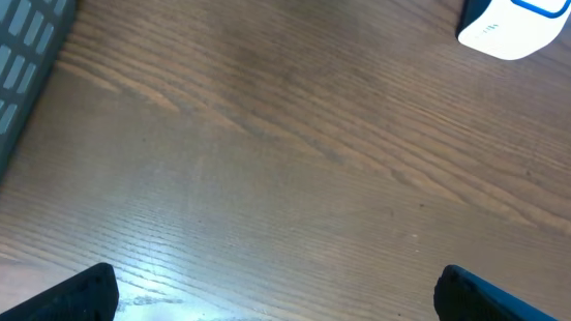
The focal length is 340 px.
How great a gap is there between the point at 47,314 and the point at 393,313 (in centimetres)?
38.5

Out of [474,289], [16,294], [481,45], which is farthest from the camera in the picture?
[481,45]

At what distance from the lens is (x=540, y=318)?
0.214 ft

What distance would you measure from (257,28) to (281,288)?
28.0 centimetres

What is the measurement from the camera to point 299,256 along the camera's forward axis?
362 mm

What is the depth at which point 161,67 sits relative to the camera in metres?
0.341

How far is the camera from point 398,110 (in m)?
0.391

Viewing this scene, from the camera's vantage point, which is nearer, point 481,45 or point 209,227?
point 209,227

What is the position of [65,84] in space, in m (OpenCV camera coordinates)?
(-0.216, -0.075, 0.322)

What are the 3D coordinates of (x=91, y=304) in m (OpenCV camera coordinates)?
(-0.049, 0.036, 0.082)

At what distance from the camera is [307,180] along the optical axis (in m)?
0.367

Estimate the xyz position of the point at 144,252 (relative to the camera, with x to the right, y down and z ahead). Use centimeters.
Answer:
(-14.2, 9.2, 33.1)

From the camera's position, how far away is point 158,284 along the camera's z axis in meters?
0.333

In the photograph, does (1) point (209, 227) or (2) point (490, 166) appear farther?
(2) point (490, 166)

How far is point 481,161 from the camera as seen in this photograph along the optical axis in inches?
16.13

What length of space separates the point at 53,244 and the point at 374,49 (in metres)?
0.395

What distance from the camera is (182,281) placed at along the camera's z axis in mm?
337

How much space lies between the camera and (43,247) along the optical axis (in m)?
0.313

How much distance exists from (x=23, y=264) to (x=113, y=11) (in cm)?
26.2

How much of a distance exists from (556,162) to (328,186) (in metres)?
0.302

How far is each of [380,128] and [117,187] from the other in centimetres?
28.7

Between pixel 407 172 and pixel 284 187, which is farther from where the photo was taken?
pixel 407 172

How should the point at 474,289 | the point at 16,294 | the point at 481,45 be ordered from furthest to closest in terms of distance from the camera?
the point at 481,45, the point at 16,294, the point at 474,289
